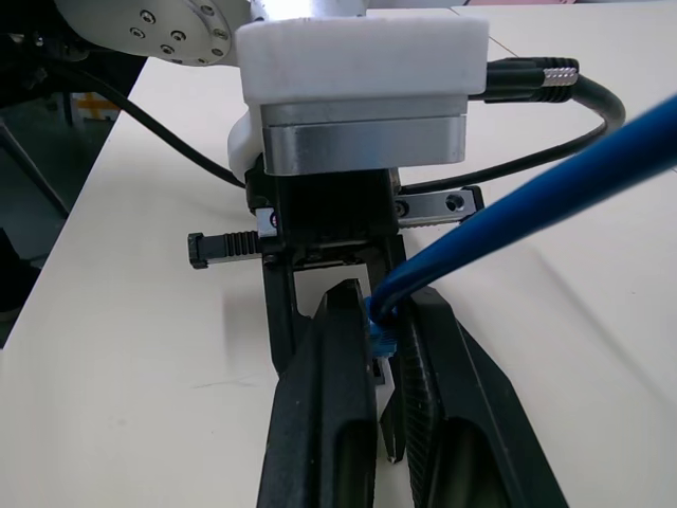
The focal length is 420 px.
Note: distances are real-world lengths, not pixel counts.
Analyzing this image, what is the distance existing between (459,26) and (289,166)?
0.04 meters

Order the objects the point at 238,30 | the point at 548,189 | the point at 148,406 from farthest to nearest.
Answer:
the point at 148,406 → the point at 238,30 → the point at 548,189

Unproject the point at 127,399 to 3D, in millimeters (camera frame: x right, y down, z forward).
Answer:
(-75, 52, 150)

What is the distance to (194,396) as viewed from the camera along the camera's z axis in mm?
152

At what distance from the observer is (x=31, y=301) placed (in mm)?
180

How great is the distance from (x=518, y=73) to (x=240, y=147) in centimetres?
8.4

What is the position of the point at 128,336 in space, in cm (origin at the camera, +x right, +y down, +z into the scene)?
(-8.4, 3.3, 17.0)

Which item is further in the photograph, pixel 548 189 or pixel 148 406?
pixel 148 406

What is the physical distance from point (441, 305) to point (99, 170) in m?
0.25

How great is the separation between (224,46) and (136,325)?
126 millimetres

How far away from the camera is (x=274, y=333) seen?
0.13 m

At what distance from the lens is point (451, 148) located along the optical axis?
8.7cm

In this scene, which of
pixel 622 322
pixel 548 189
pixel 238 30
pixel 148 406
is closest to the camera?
pixel 548 189

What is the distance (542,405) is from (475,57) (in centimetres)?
13.4

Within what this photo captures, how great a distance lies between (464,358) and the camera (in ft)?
0.22

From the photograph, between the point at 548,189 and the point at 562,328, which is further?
the point at 562,328

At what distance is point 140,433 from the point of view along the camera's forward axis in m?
0.14

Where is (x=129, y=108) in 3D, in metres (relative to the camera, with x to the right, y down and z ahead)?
(-0.099, -0.071, 0.200)

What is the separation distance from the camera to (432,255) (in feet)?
0.22

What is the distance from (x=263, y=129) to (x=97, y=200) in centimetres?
19.1

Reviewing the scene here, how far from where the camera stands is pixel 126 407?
0.485 ft

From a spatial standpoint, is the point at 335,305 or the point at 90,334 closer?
the point at 335,305

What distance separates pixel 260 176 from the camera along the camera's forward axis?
5.40 inches
